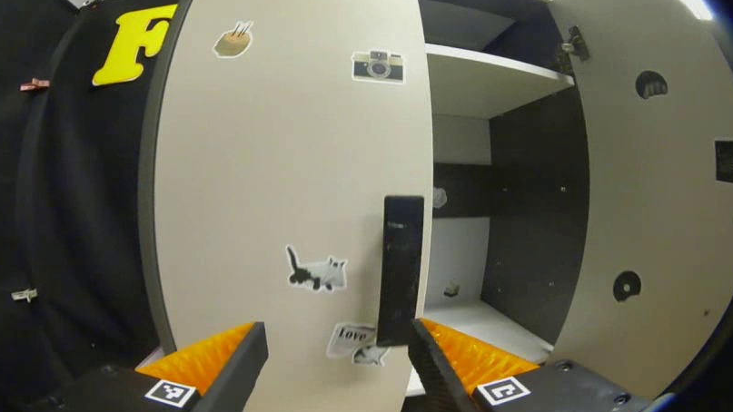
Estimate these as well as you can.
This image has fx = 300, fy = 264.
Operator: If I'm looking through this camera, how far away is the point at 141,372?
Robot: Around 6.6 centimeters
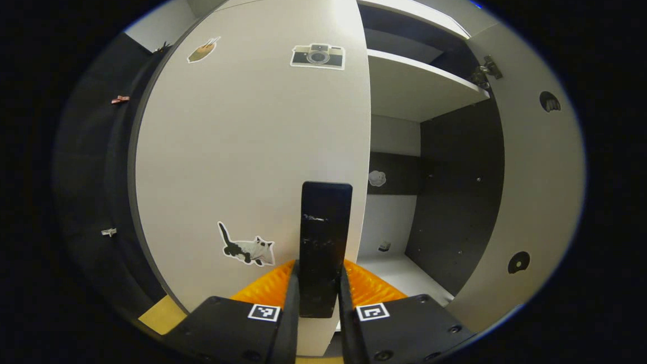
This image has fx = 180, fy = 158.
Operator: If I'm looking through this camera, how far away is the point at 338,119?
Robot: Around 13.4 centimeters
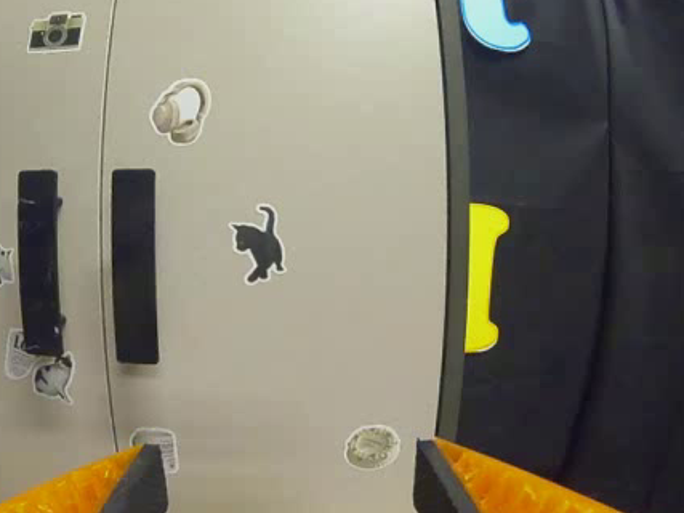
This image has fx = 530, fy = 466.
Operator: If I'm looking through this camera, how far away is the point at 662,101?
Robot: Around 87.1 centimeters
